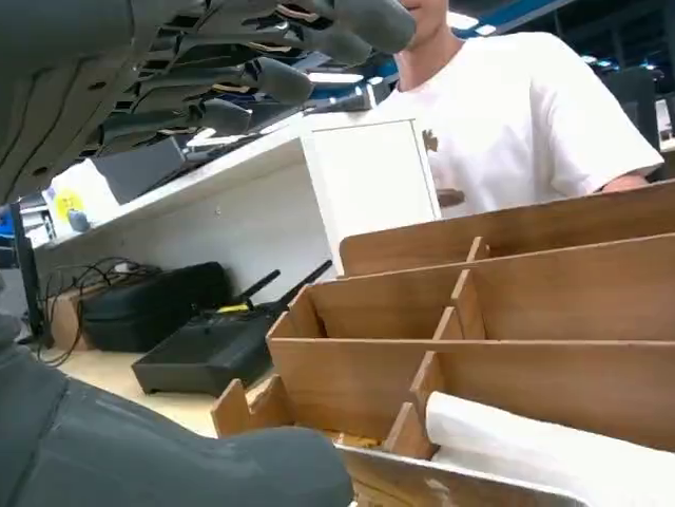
What distance separates pixel (543, 217) from pixel (555, 287)? [mm]
36 millimeters

Verify: the box at (545, 307) has smaller depth from the camera than pixel (542, 356). Write 1 for yes and 0 for no.
0

Depth to pixel (492, 293), please. [mm]
214 millimeters

